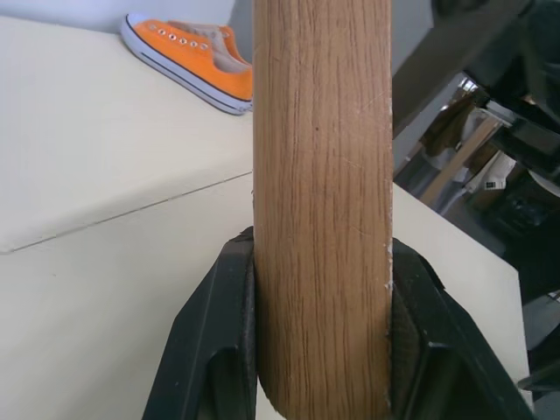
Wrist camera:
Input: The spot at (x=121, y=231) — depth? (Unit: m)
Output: 0.265 m
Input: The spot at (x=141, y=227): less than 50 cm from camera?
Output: yes
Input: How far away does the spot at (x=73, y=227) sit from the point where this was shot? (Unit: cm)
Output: 24.8 cm
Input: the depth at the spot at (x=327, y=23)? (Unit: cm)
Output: 7.2 cm
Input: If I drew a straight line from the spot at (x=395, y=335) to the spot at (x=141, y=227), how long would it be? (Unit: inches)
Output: 9.8 in
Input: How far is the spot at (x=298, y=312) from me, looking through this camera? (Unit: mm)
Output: 70 mm
